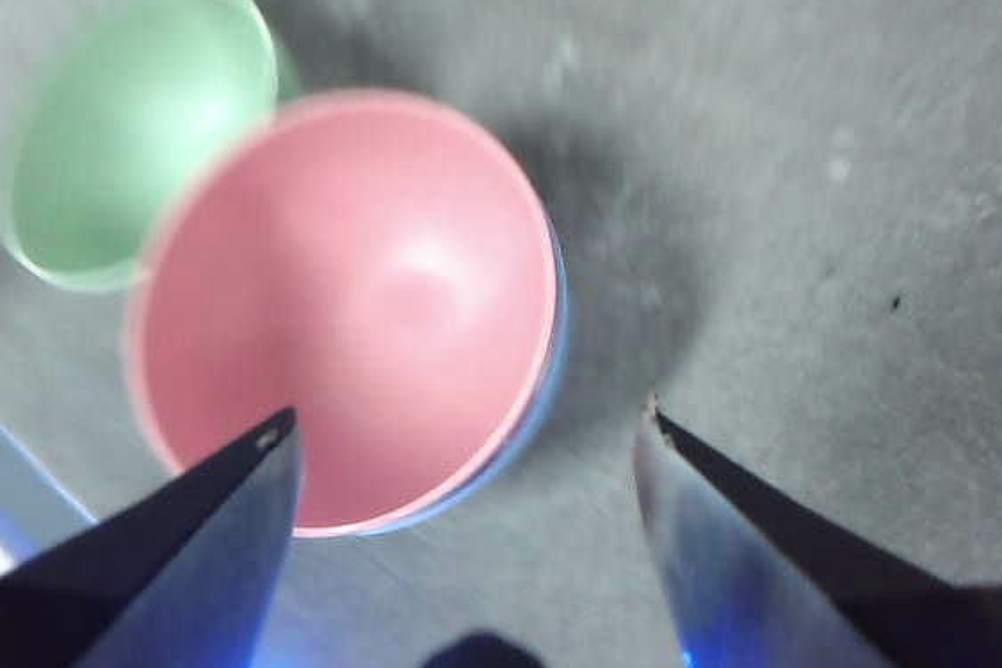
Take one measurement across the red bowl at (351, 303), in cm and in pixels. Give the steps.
Physical span ~ 15.2 cm
Edges: (169, 215), (539, 408)
Span in pixels = sqrt((539 - 169)**2 + (408 - 215)**2) = 417 px
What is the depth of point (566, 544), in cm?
30.9
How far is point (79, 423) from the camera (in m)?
0.41
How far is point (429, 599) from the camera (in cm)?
32.1
